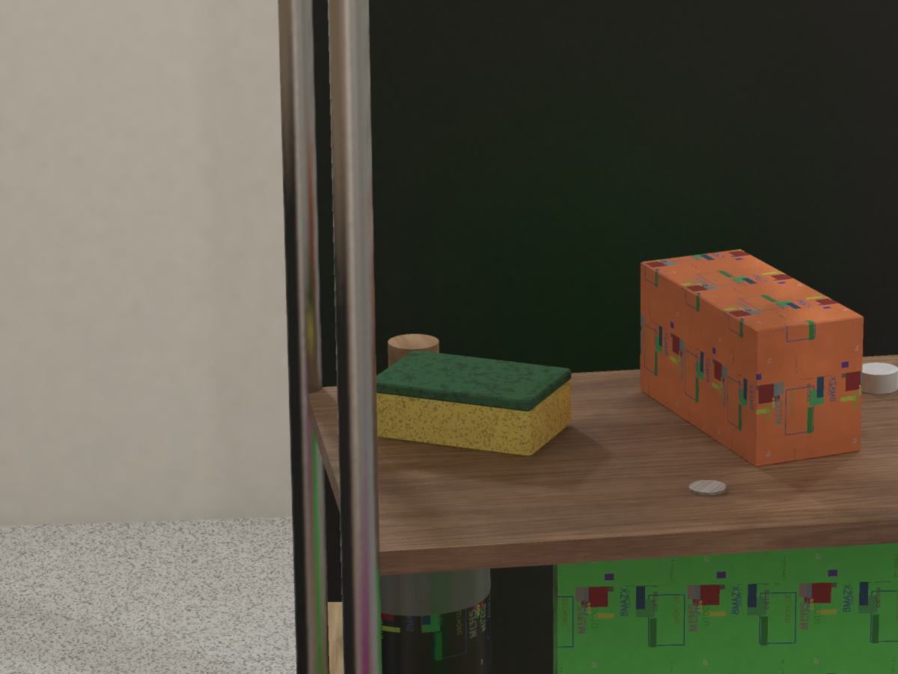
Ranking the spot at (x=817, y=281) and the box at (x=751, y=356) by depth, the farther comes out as the spot at (x=817, y=281).
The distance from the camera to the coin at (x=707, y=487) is 1.79 m.
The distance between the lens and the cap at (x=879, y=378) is 1.94 m.
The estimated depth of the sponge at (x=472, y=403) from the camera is 1.85 m.
